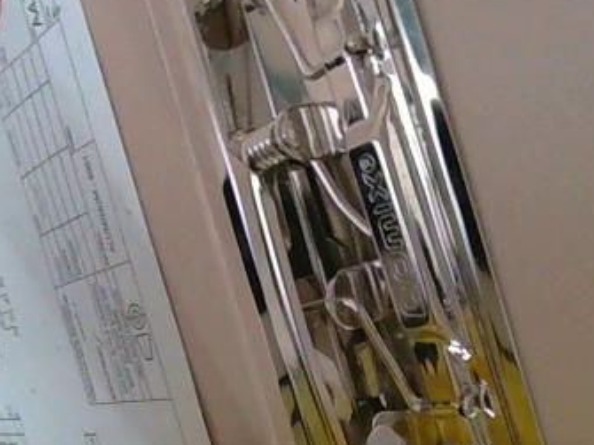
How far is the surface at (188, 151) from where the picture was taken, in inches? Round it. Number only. 5
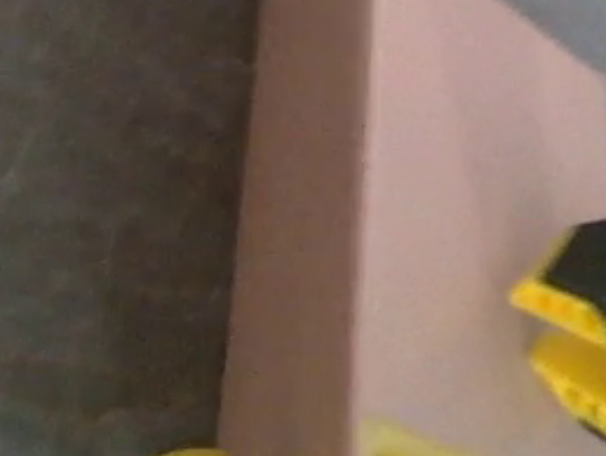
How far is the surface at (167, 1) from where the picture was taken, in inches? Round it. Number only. 13
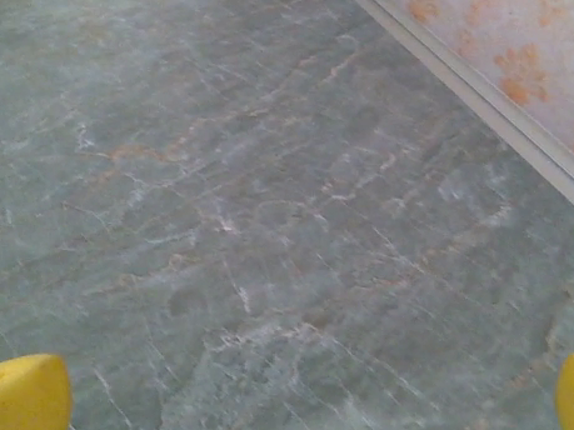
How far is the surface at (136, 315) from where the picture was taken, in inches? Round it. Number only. 8
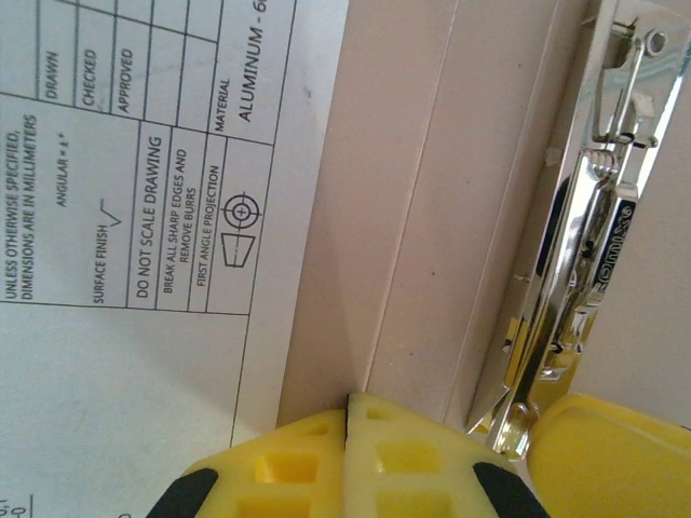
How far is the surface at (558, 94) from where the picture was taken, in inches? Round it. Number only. 3
